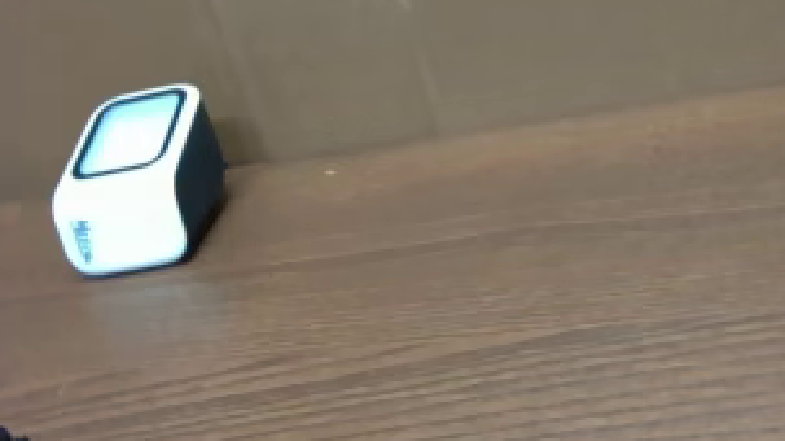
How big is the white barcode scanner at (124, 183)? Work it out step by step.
True size: about 11.8 cm
Edge pixels: (53, 198), (223, 164)
Size in the image = sqrt((223 - 53)^2 + (198 - 164)^2) = 173 px
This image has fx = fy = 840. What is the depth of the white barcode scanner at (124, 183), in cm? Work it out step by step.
Distance from the camera = focal length * true size / size in the image = 840 * 11.8 / 173 = 57.3 cm
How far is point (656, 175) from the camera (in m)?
0.53
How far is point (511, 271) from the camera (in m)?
0.47
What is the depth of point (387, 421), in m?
0.38
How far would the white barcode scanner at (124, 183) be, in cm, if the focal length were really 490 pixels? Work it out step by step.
Distance from the camera = focal length * true size / size in the image = 490 * 11.8 / 173 = 33.4 cm
